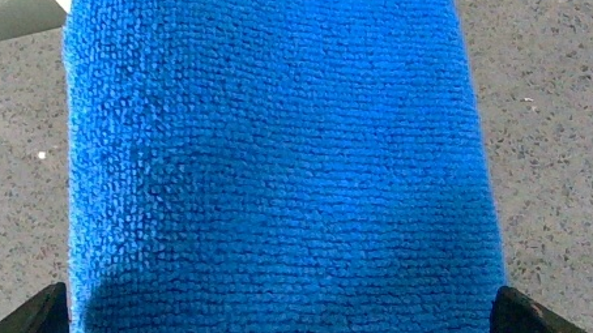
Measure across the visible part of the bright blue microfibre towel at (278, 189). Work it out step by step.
Actual size ≈ 9.8 cm
Endpoints: (69, 193), (490, 186)
Apparent size = √((490 − 69)² + (193 − 186)²) = 421 px
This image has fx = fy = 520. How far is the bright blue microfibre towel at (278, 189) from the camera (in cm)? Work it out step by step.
Distance = focal length × actual size / apparent size = 520 × 9.8 / 421 = 12.1 cm
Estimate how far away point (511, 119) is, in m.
0.260
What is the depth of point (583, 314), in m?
0.227
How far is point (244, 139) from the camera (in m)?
0.111
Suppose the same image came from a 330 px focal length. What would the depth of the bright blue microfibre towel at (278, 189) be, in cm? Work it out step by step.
Distance = focal length × actual size / apparent size = 330 × 9.8 / 421 = 7.7 cm
